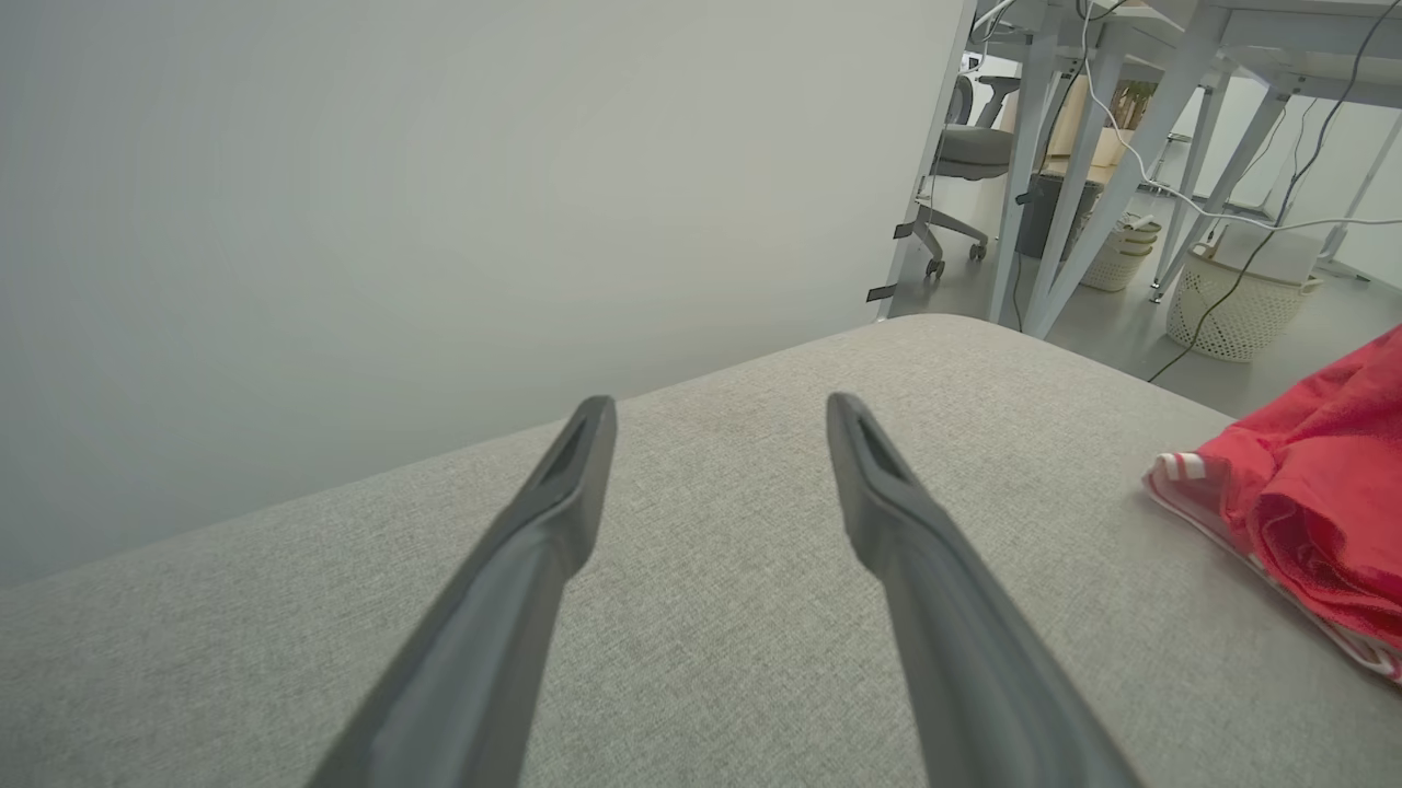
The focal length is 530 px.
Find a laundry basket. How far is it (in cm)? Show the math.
Pixel: (1253, 315)
Edge pixels: (1227, 360), (1250, 274)
Size in pixels = √((1250 - 1227)² + (360 - 274)²) = 89 px
Actual size ≈ 23.1 cm
Depth = focal length · actual size / size in pixels = 530 · 23.1 / 89 = 137.6 cm
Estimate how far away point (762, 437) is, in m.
0.31
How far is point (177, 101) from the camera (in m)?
0.29
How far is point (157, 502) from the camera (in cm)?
37.8
